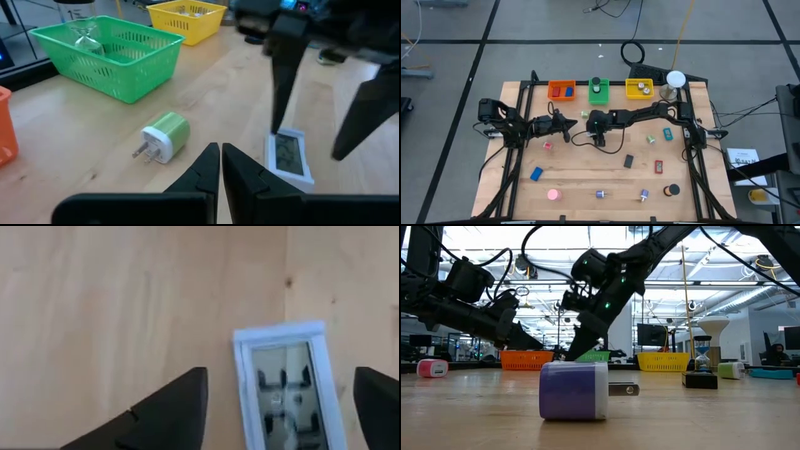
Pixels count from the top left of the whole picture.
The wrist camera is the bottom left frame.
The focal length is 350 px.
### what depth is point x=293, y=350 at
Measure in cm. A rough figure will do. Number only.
12

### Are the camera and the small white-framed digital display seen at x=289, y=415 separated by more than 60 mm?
Yes.

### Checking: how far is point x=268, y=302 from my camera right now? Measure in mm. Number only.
131

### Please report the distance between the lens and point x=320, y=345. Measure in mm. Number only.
118

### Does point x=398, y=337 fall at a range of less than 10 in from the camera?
Yes.

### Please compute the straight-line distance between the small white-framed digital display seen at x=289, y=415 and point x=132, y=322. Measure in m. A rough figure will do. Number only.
0.07

